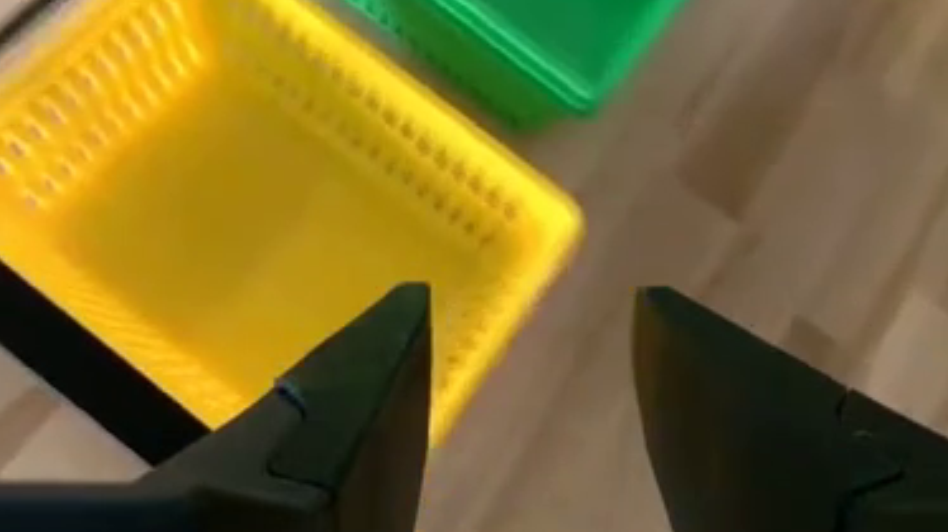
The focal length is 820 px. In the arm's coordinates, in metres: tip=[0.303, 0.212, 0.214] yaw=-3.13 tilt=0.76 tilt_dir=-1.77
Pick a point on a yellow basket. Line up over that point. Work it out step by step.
Yellow basket: pixel (209, 171)
Where the gripper would land: (383, 450)
Error right in the image ~ -0.070 m
Error up in the image ~ 0.087 m
Image right, in the arm's axes = (cos(yaw), sin(yaw)) = (cos(-3.13), sin(-3.13)) = (-1.000, -0.012)
Image up, in the arm's axes = (-sin(yaw), cos(yaw)) = (0.012, -1.000)
Move = error right * image right + error up * image up = -0.070 * (-1.000, -0.012) + 0.087 * (0.012, -1.000) = (0.071, -0.086) m
New position = tip + move = (0.303, 0.212) + (0.071, -0.086) = (0.374, 0.126) m
Length of the move = sqrt(0.071**2 + (-0.086)**2) = 0.112 m
Already lined up (within 0.02 m)? 0.112 >= 0.02, so no
